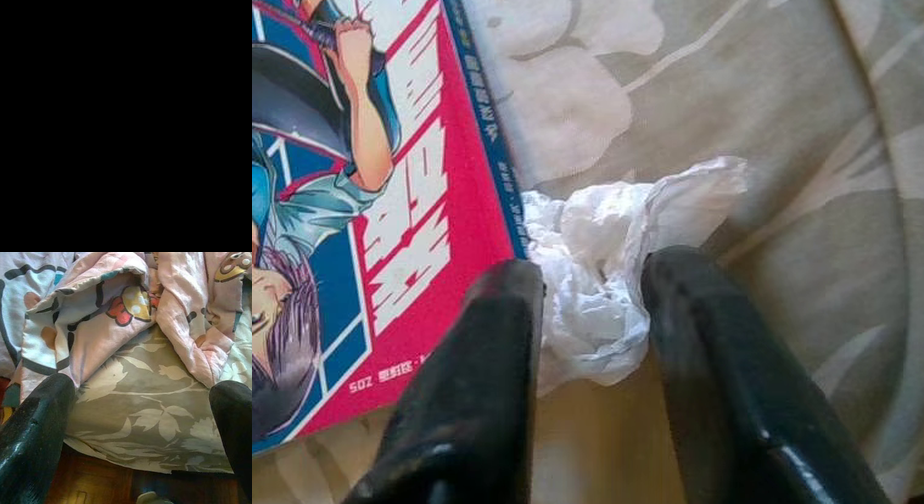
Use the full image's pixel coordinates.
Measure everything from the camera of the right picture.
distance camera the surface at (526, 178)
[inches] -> About 5.5 inches
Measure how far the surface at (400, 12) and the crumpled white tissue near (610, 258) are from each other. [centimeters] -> About 10.0 centimeters
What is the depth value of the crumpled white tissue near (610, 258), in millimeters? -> About 130 millimeters
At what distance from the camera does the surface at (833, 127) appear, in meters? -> About 0.109 meters
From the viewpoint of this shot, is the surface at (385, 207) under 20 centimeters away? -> Yes
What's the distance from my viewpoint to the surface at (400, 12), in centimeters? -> About 14.9 centimeters
